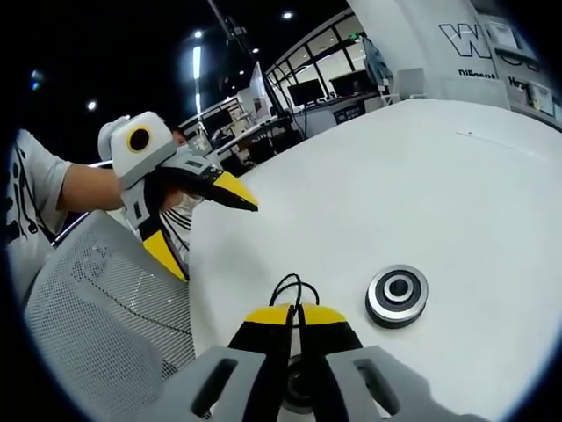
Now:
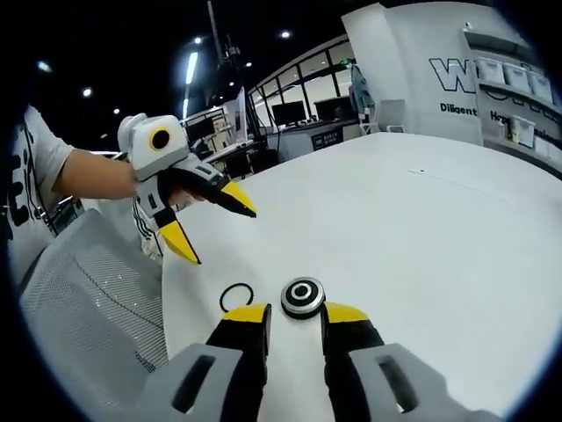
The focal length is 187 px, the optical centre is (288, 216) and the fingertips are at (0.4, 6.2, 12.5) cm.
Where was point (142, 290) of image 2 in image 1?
[165, 295]
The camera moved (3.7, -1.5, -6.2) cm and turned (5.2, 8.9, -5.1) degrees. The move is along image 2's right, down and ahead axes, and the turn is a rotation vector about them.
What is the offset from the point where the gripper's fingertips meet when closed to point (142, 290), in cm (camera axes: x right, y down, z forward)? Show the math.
Match in image 1: (165, 295)
Lens distortion: too large to triangulate
Estimated depth ≈ 21.2 cm
Right of the camera ≈ -23.4 cm
Down from the camera ≈ 11.9 cm
From the fingertips = (right, down, depth) − fingertips = (-23.4, 11.9, 21.2) − (0.4, 6.2, 12.5) = (-23.8, 5.7, 8.7) cm
Would the fingertips close on that exact spot? no
